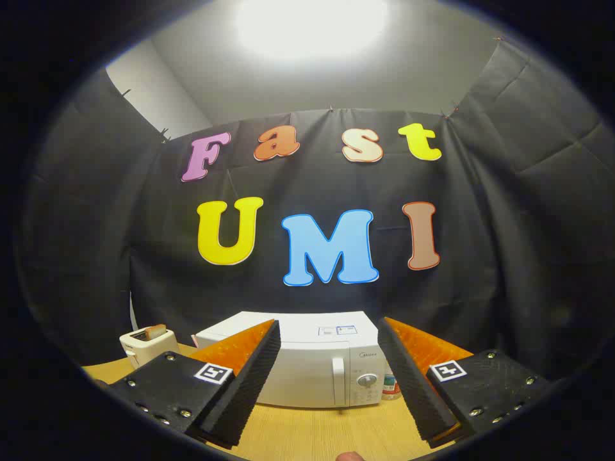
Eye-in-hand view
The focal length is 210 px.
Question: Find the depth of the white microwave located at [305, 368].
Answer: 30.8 cm

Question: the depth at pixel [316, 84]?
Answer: 163.0 cm

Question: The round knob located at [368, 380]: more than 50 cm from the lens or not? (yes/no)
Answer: No

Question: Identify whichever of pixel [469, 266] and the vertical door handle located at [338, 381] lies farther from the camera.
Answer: Pixel [469, 266]

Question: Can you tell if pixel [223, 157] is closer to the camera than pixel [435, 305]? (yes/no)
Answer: No

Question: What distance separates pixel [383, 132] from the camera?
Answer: 87.7 cm

